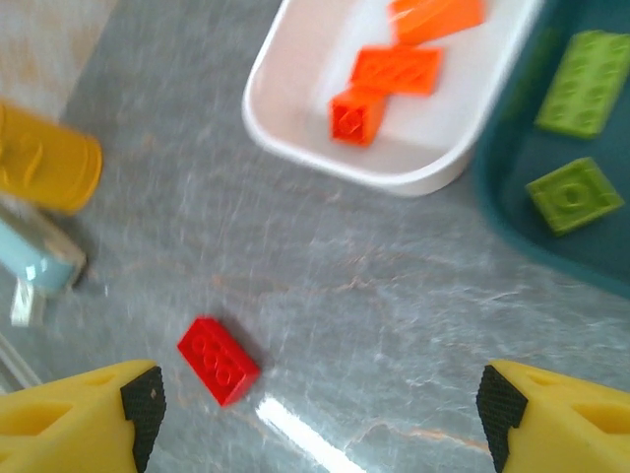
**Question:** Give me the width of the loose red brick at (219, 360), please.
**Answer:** about 37 mm

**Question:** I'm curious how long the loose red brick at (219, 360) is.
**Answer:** about 67 mm

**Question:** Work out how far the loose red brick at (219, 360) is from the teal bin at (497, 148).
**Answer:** about 236 mm

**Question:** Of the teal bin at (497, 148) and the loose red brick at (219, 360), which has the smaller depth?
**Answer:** the teal bin

